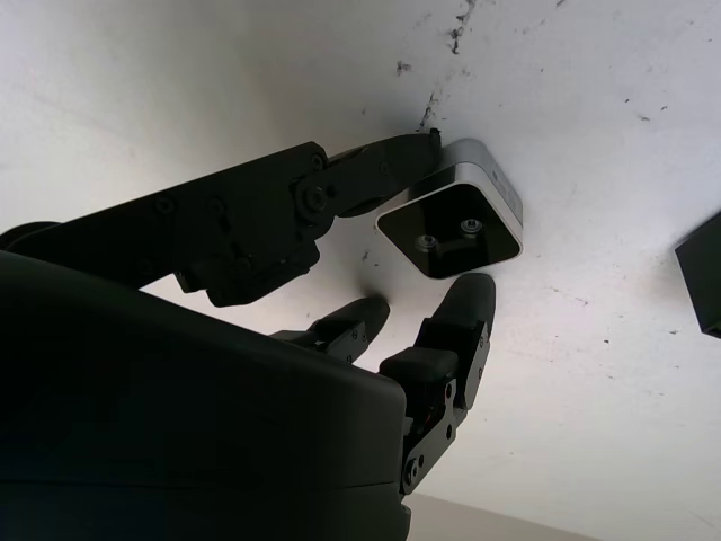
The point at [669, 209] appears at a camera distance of 14 cm.
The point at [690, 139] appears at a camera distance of 12 cm.
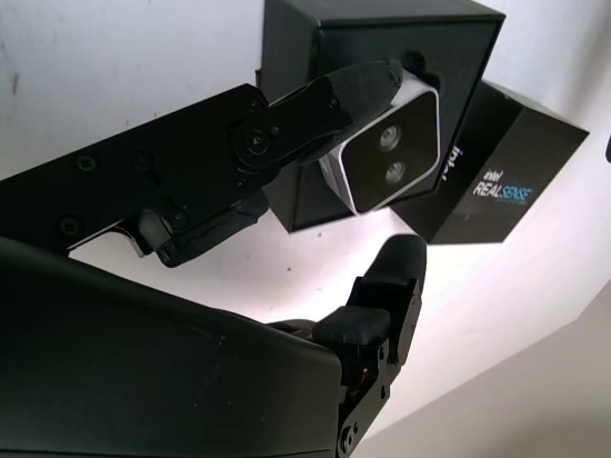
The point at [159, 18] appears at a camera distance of 15 cm.
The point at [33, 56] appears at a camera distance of 14 cm.
